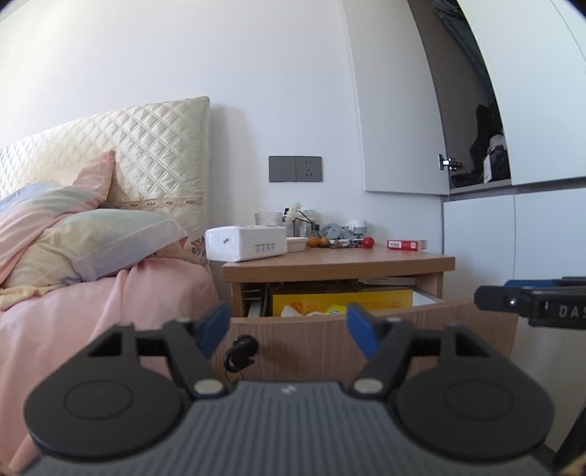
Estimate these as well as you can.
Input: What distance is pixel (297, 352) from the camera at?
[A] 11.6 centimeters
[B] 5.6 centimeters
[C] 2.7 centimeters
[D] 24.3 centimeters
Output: [D]
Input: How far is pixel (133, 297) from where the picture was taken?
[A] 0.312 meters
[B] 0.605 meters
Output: [A]
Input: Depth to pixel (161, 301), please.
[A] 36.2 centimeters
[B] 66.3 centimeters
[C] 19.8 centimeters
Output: [A]
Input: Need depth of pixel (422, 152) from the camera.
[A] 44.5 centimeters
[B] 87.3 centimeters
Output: [B]
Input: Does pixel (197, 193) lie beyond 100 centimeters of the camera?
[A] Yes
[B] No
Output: [B]
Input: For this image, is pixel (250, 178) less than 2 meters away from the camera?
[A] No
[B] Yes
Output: [B]
